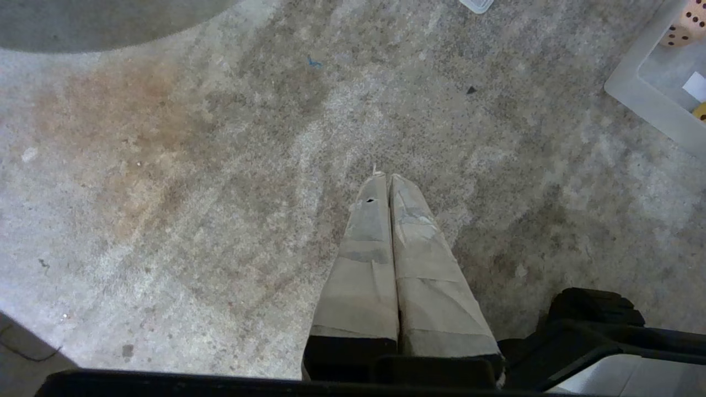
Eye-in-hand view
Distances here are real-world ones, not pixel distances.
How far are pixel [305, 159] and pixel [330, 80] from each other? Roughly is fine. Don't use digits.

One hundred twenty-six millimetres

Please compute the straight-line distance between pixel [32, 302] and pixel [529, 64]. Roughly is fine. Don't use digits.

Eight hundred fifty-nine millimetres

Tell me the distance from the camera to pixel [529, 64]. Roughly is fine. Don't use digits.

Five hundred thirty-nine millimetres

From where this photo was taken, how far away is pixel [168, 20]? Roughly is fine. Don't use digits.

Five hundred forty-three millimetres

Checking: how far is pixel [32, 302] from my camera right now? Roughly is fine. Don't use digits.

Five hundred sixty-eight millimetres

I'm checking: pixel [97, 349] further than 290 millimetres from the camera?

Yep

